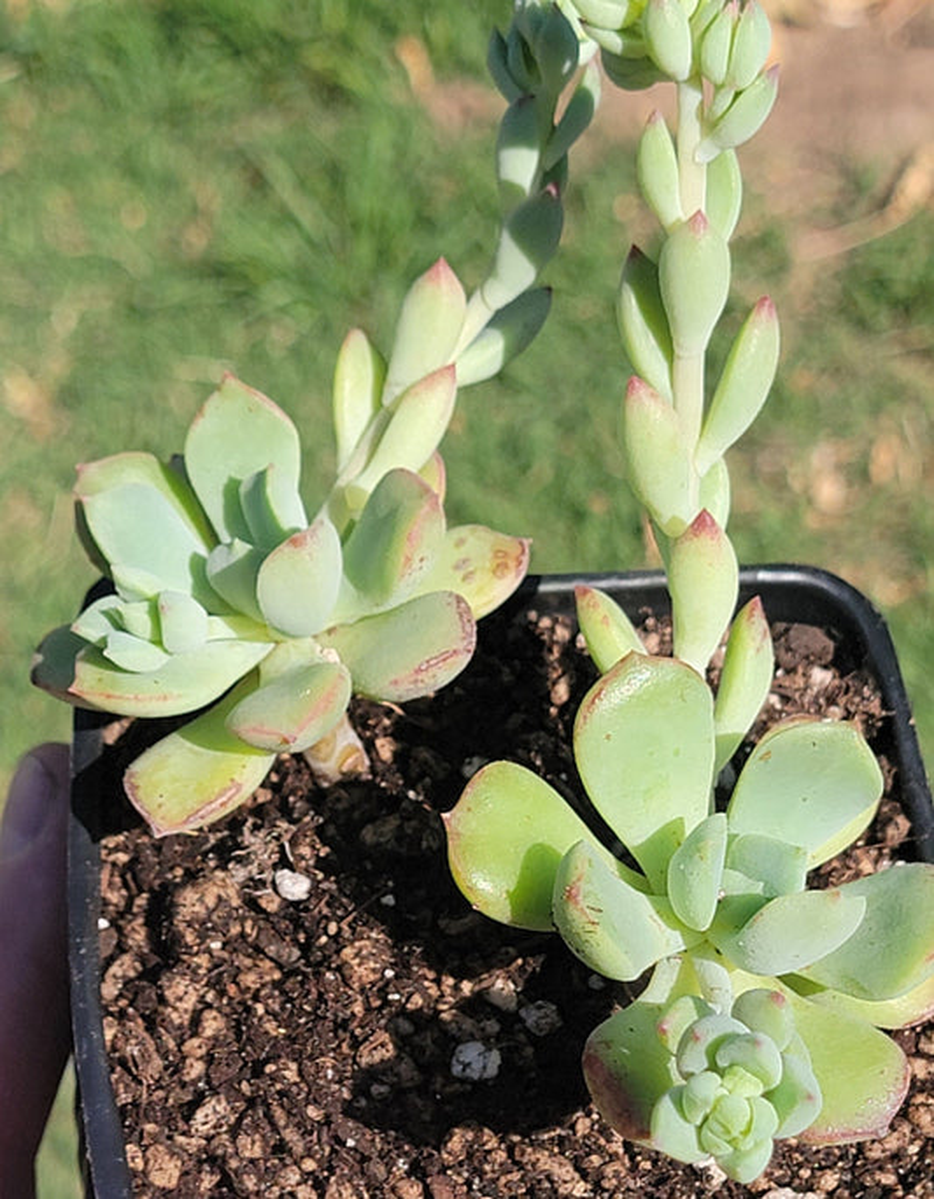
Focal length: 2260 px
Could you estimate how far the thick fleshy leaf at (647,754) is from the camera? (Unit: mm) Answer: 208 mm.
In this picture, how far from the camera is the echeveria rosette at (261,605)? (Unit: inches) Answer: The depth is 8.6 in.
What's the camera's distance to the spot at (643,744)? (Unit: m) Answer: 0.207 m from the camera.
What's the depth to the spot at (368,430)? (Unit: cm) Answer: Estimated at 24.2 cm.
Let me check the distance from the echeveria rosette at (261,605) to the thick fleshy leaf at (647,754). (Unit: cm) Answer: Straight line: 4.1 cm.
